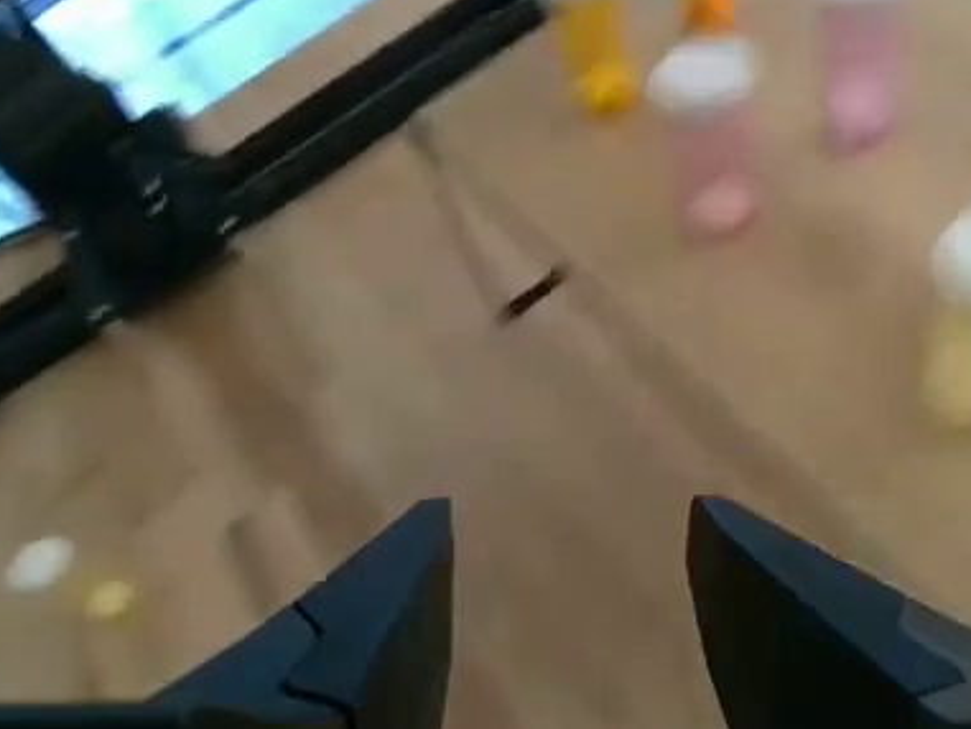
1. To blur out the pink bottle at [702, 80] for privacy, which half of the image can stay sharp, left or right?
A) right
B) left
B) left
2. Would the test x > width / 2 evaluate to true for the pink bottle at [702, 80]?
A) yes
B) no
A) yes
